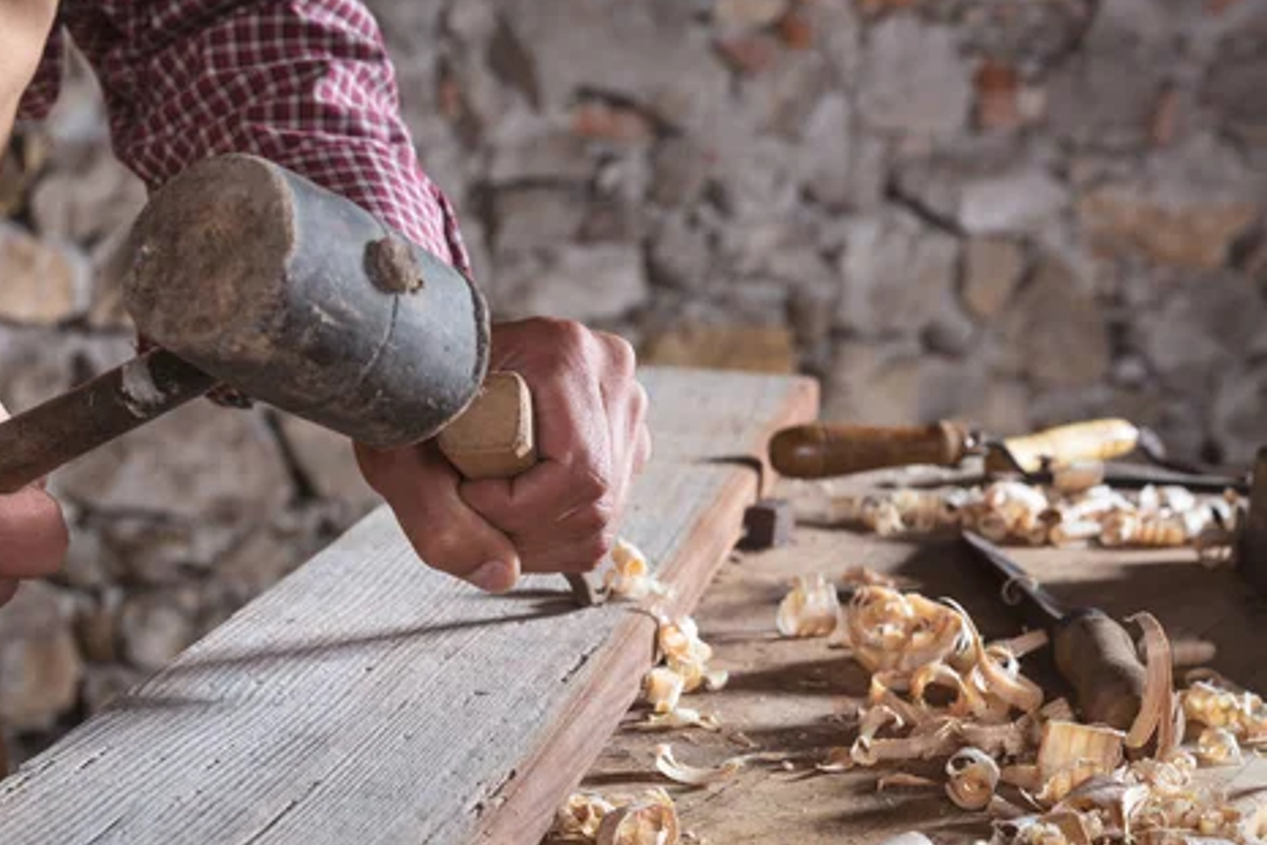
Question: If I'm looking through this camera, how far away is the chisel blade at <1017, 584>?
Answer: 1309 mm

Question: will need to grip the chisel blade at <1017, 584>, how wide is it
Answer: 18 mm

